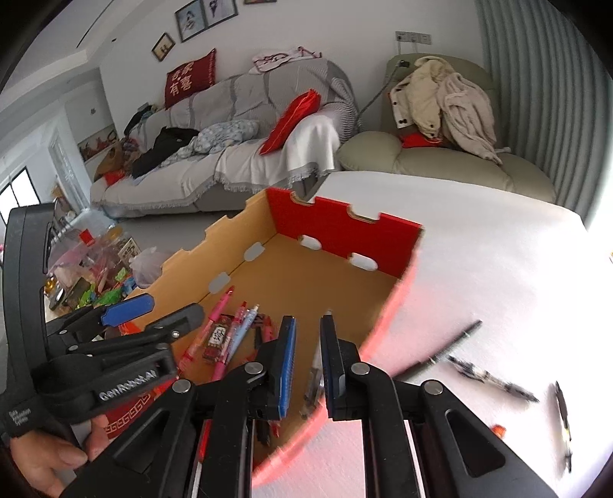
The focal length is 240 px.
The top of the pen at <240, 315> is 0.020 m above the table.
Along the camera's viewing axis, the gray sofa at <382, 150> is 0.857 m out.
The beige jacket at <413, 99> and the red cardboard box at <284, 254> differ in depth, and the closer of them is the red cardboard box.
